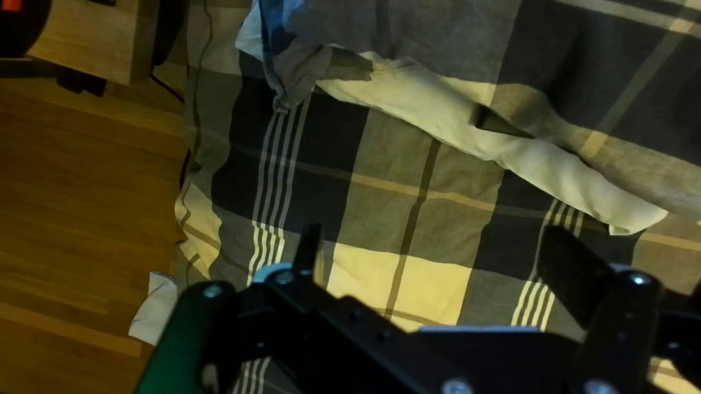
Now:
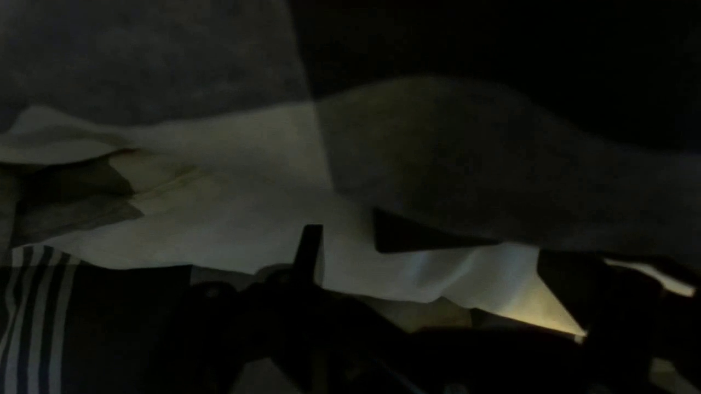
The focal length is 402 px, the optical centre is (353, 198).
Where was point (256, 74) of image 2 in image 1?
[485, 74]
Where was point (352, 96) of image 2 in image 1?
[506, 85]
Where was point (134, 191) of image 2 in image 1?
[374, 69]
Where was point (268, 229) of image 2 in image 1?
[424, 102]
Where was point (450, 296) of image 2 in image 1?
[497, 160]
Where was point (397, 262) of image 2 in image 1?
[480, 135]
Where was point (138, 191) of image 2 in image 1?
[376, 69]
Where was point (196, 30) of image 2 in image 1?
[477, 63]
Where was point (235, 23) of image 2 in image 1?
[487, 64]
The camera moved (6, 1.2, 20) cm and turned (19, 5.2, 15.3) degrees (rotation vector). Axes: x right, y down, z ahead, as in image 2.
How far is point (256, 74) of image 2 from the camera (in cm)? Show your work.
Same point in image 1: (485, 74)
Lens distortion: small
Corrected for the turn = (485, 74) rotated by (-19, -5.2, -15.3) degrees = (423, 188)
Disparity in x = 423 - 256 = 167 px
Pixels from centre = 423 - 353 = 70 px
Depth = (focal length * move right - pixels from centre * move ahead) / disparity = (402 * 6 - 70 * 20) / 167 = (2412 - 1400) / 167 = 1012 / 167 = 6.1 cm
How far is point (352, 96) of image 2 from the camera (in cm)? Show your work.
Same point in image 1: (506, 85)
Lens distortion: small
Corrected for the turn = (506, 85) rotated by (-19, -5.2, -15.3) degrees = (444, 192)
Disparity in y = 192 - 96 = 96 px
Pixels from centre = 192 - 198 = -6 px
Depth = (focal length * move down - pixels from centre * move ahead) / disparity = (402 * 1.2 - (-6) * 20) / 96 = (482.4 - (-120)) / 96 = 602.4 / 96 = 6.3 cm
